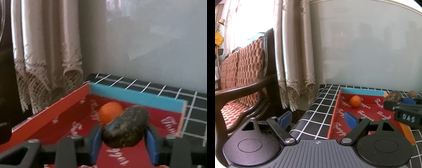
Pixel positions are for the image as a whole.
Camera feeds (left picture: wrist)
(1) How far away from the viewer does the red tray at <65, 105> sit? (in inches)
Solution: approx. 11.4 in
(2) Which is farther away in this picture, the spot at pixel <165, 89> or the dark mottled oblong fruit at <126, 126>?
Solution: the spot at pixel <165, 89>
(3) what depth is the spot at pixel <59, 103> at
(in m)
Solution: approx. 0.277 m
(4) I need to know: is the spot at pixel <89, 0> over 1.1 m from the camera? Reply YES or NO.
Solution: NO
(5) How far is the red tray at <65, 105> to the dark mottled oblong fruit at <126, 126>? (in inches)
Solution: approx. 7.1 in
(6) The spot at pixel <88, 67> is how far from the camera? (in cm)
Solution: approx. 62.1 cm
